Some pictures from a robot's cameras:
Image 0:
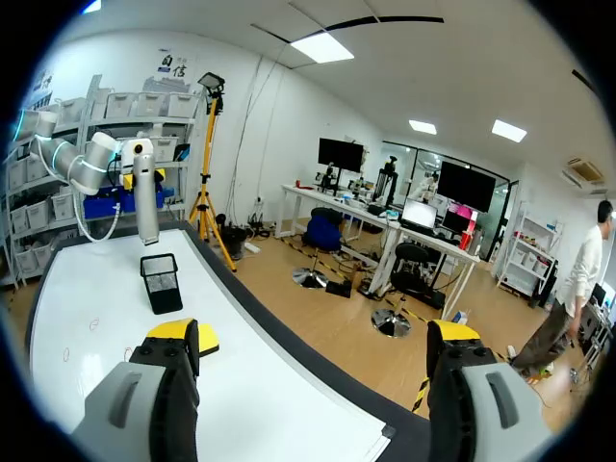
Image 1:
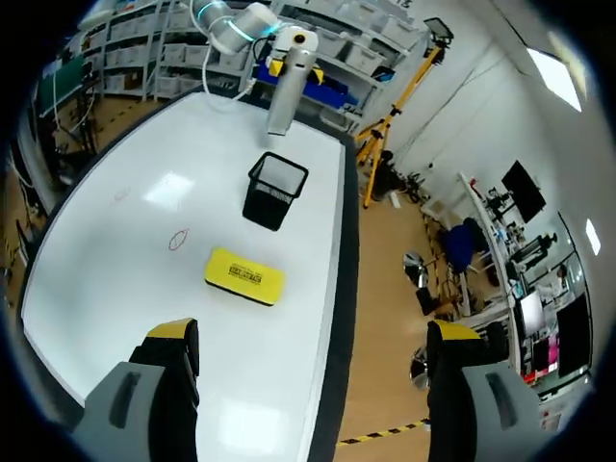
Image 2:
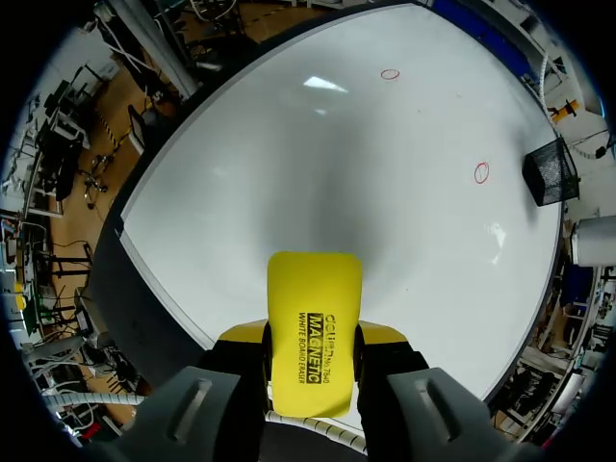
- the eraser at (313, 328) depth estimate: 9 cm.
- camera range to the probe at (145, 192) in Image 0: 30 cm.
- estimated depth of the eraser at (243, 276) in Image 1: 26 cm.
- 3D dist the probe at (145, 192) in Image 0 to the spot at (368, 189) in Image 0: 429 cm.
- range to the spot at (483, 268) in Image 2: 17 cm.
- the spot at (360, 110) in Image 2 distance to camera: 18 cm.
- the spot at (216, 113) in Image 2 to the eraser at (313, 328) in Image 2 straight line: 23 cm.
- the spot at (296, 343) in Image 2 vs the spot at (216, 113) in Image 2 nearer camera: The spot at (296, 343) in Image 2.
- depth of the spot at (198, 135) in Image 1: 40 cm.
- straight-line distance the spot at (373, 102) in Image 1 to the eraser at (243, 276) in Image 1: 202 cm.
